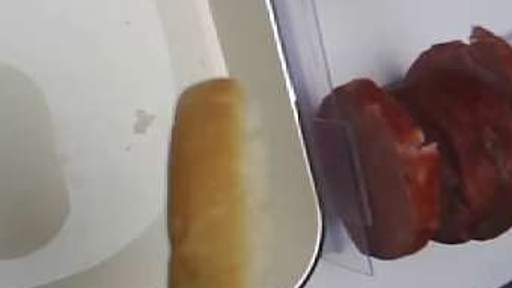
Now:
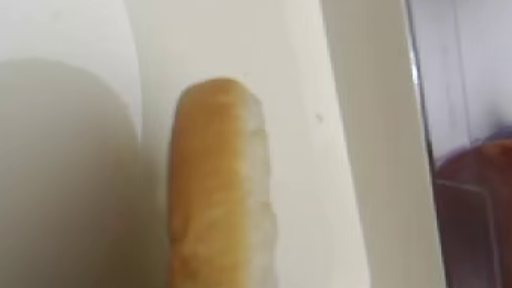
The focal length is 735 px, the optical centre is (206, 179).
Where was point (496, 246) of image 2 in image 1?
[361, 172]
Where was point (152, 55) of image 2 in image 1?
[38, 2]
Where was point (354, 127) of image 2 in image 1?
[235, 69]
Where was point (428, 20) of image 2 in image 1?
out of view
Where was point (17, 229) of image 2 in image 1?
out of view
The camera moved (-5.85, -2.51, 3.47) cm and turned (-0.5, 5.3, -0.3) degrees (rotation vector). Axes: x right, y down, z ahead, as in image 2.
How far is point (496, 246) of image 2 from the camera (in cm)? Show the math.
Same point in image 1: (361, 172)
Lens distortion: small
With the camera's turn undone = (361, 172) rotated by (0.5, -5.3, 0.3) degrees = (291, 166)
Disparity in x = 291 - 496 = -205 px
Pixels from centre = 291 - 206 = 85 px
Depth = (focal length * move right - pixels from centre * move ahead) / disparity = (735 * (-5.85) - 85 * 3.47) / (-205) = (-4299.75 - 294.95) / (-205) = -4594.7 / (-205) = 22.4 cm
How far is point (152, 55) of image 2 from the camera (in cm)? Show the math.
Same point in image 1: (38, 2)
Lens distortion: small
With the camera's turn undone = (38, 2) rotated by (0.5, -5.3, 0.3) degrees = (-35, -11)
Disparity in x = -35 - 152 = -187 px
Pixels from centre = -35 - 206 = -241 px
Depth = (focal length * move right - pixels from centre * move ahead) / disparity = (735 * (-5.85) - (-241) * 3.47) / (-187) = (-4299.75 - (-836.27)) / (-187) = -3463.48 / (-187) = 18.5 cm
